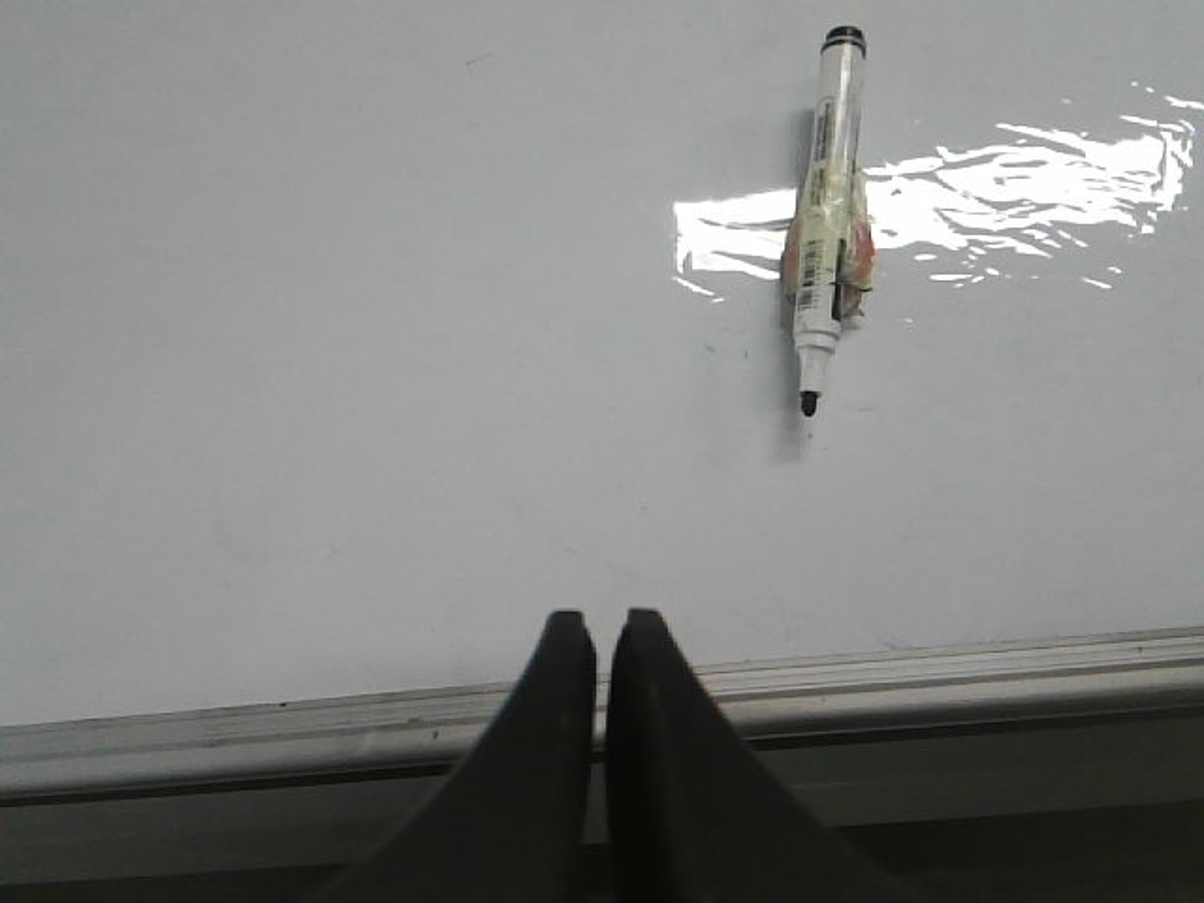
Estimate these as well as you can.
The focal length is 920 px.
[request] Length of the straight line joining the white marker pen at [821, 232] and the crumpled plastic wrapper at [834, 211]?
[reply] 8 millimeters
